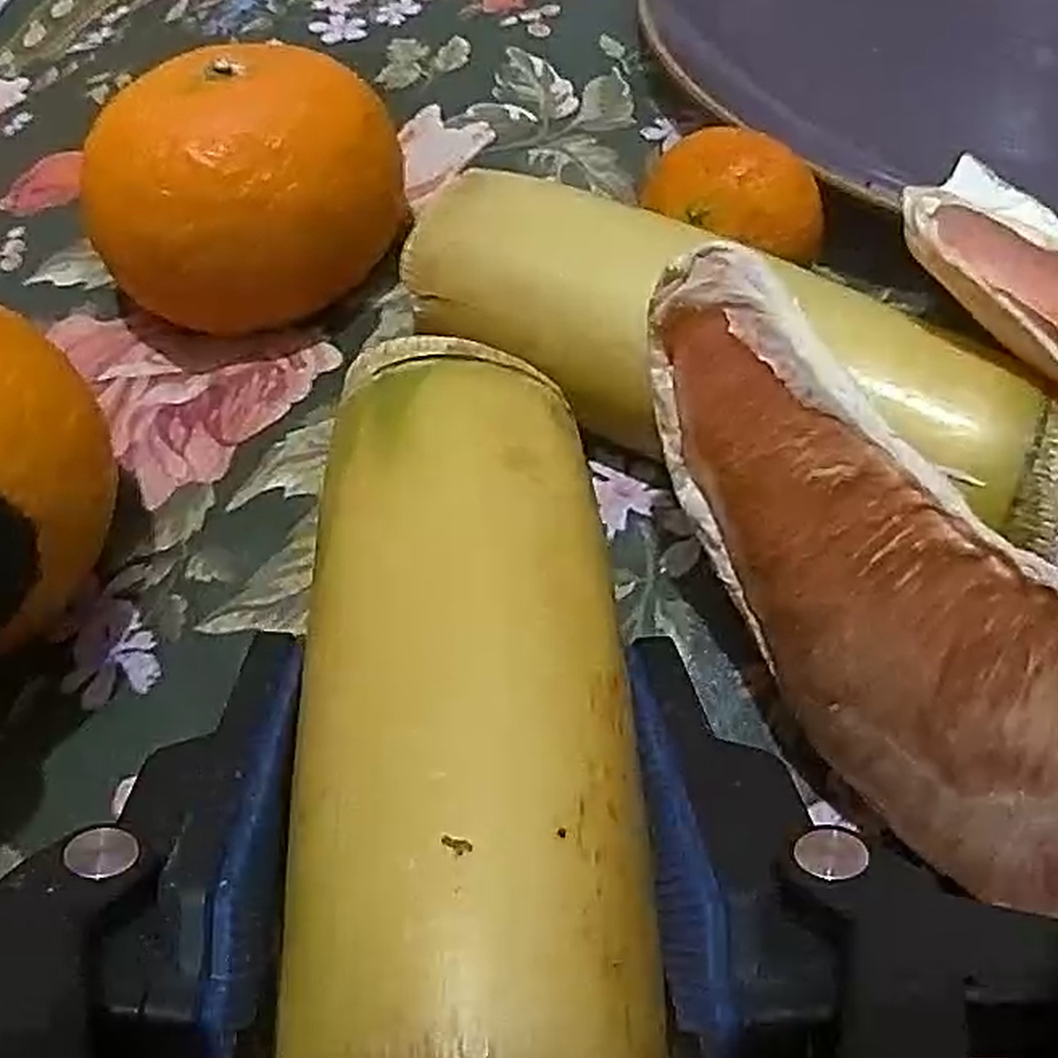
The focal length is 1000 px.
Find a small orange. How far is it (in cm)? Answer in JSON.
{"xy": [245, 168], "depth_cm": 16.4}
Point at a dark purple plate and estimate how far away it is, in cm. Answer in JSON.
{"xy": [899, 23], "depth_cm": 22.2}
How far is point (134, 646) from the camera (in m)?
0.139
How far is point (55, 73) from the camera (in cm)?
32.6
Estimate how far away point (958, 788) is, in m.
0.092
